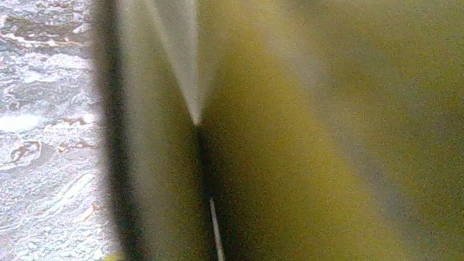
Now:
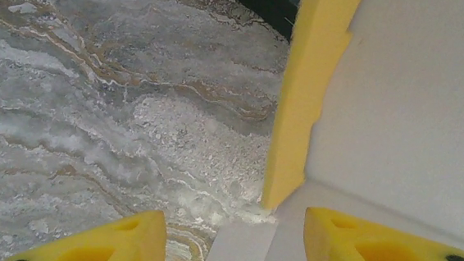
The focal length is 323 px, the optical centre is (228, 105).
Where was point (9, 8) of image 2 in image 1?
[73, 31]
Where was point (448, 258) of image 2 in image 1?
on the gripper
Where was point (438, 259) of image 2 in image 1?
on the gripper
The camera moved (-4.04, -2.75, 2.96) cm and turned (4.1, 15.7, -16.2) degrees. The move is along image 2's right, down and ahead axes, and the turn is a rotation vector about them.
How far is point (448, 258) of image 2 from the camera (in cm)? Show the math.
Match in image 1: it moves with the camera, so can't triangulate
Estimated depth ≈ 6.2 cm
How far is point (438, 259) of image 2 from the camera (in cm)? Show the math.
Match in image 1: it moves with the camera, so can't triangulate
Estimated depth ≈ 6.1 cm
